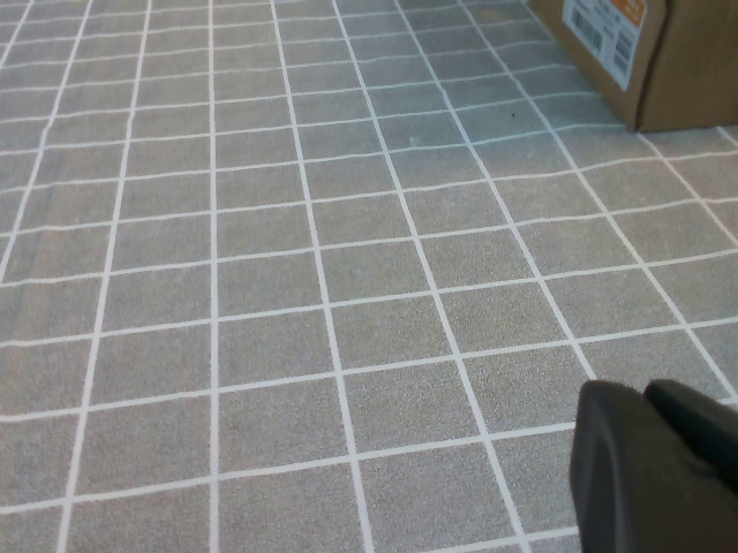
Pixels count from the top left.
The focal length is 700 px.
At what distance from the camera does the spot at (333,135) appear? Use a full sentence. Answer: From where the picture was taken, the spot at (333,135) is about 0.412 meters away.
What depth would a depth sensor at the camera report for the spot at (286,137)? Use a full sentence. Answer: The distance between the lens and the spot at (286,137) is 0.411 meters.
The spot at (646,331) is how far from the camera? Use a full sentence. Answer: In camera coordinates, the spot at (646,331) has a depth of 0.293 meters.
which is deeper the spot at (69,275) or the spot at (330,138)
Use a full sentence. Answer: Looking at the spot at (69,275) and the spot at (330,138), the one further back is the spot at (330,138).
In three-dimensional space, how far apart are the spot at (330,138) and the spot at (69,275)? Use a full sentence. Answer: The spot at (330,138) and the spot at (69,275) sit about 0.165 meters from each other.
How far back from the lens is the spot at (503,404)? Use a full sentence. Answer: Along the camera's viewing axis, the spot at (503,404) is 0.267 meters out.
